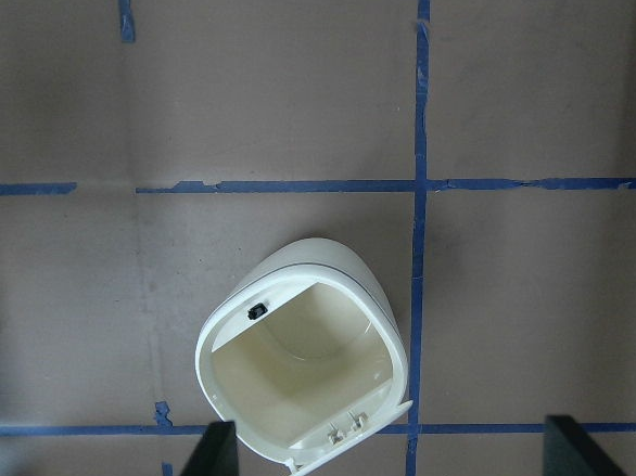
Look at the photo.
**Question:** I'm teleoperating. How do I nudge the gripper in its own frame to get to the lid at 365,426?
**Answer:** 2mm left, 81mm down, 170mm forward

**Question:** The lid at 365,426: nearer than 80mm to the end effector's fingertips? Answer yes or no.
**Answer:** No

